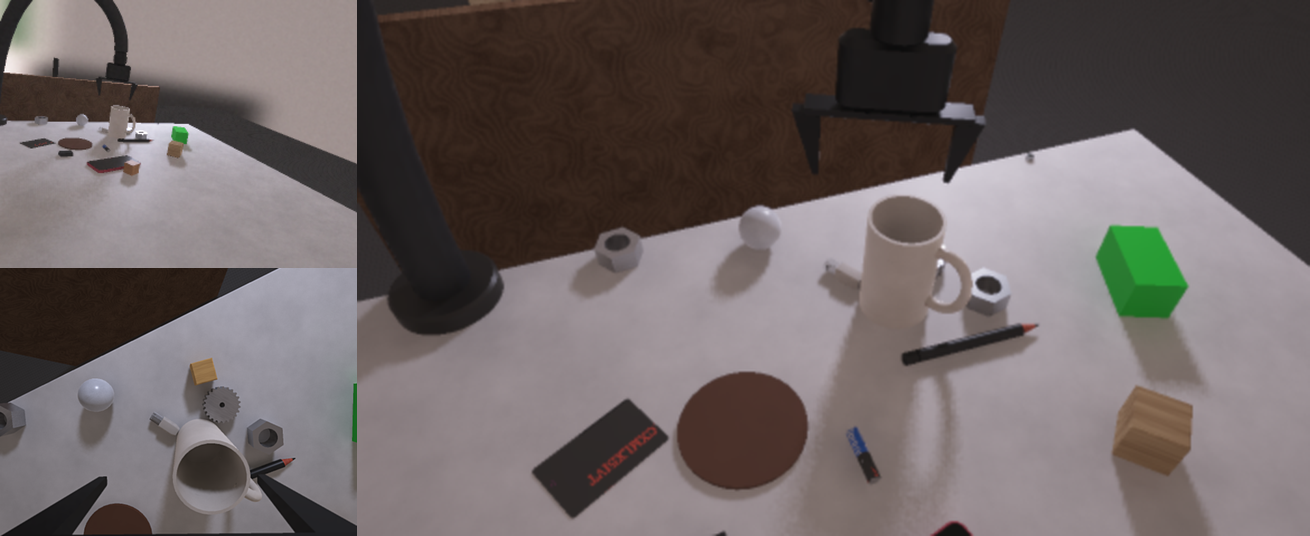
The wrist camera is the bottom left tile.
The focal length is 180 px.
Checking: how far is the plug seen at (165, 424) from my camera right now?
Approx. 9 in
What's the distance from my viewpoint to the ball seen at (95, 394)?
Approx. 8 in
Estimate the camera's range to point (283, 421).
Approx. 10 in
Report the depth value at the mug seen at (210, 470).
Approx. 9 in
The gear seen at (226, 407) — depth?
Approx. 9 in
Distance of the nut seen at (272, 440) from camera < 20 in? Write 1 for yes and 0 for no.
1
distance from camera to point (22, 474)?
Approx. 10 in
